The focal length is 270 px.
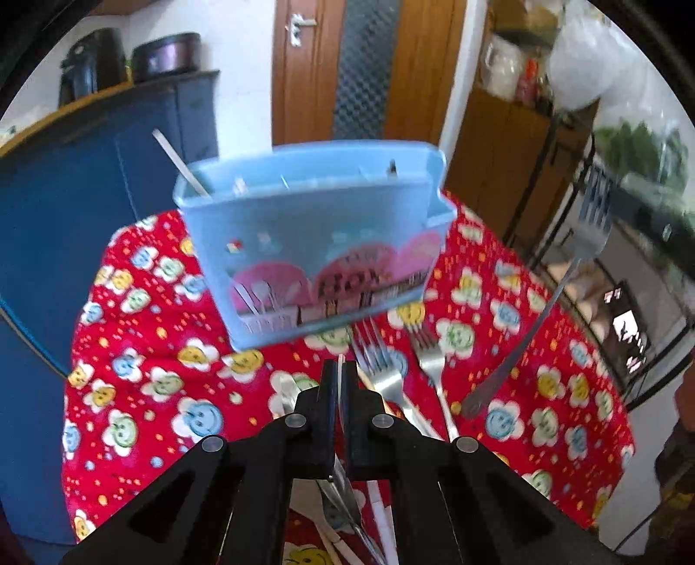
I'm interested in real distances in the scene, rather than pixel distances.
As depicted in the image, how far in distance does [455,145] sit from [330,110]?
2.090 ft

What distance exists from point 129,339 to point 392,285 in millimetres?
254

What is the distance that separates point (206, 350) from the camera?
0.688ft

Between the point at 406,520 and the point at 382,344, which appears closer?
the point at 406,520

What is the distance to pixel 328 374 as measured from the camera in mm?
109

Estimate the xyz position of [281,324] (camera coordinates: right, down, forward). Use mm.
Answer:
(-45, 19, 195)

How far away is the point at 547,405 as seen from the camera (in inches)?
7.06

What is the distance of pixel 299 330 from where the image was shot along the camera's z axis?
20.8cm

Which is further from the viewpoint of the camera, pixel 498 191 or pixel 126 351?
pixel 498 191

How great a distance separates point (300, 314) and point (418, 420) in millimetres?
117

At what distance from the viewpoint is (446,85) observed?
943 millimetres

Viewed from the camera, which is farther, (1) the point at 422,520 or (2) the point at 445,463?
(2) the point at 445,463

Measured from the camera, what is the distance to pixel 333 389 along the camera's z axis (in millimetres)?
100

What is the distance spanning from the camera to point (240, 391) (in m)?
0.172

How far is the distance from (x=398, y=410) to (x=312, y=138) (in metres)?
1.318

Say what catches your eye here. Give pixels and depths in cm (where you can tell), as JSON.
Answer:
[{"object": "thin utensil", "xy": [341, 385], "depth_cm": 10.6}, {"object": "fork", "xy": [538, 323]}, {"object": "forks", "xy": [393, 383], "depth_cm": 19.7}]

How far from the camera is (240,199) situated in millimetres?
116

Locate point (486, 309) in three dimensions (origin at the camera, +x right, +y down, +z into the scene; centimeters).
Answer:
(14.8, 1.1, 24.7)
